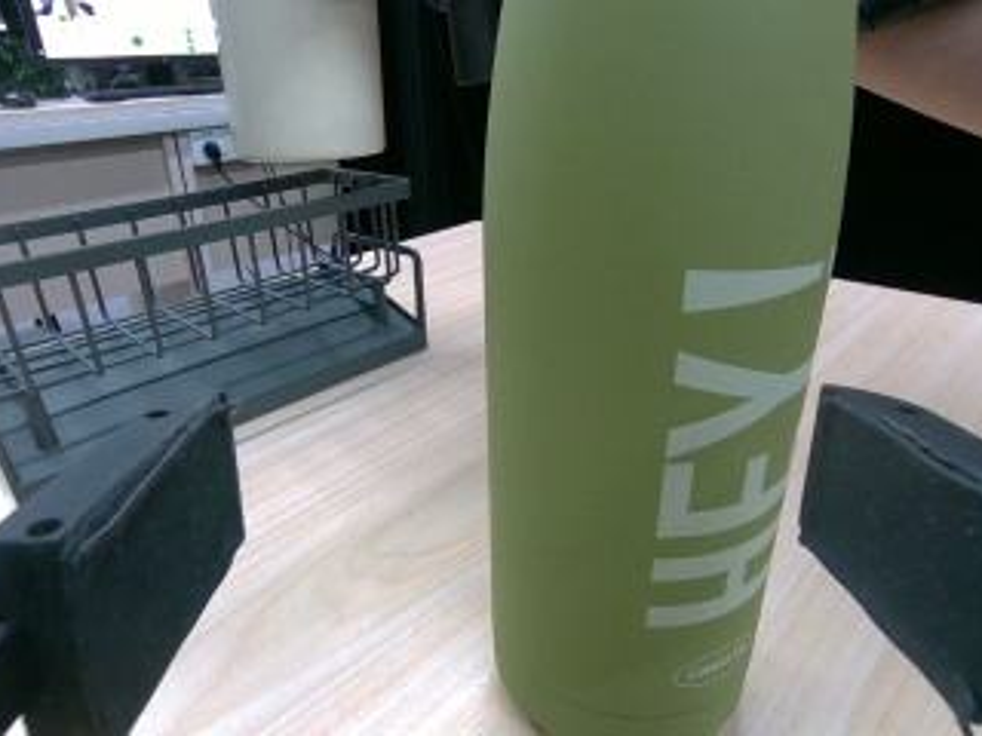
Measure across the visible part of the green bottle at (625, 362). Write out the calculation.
Actual size ≈ 6.1 cm
Endpoints: (490, 356), (809, 371)
Apparent size = sqrt((809 - 490)^2 + (371 - 356)^2) = 319 px
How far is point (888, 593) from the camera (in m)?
0.08
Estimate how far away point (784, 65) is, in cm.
9.7
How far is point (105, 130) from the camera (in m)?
1.40
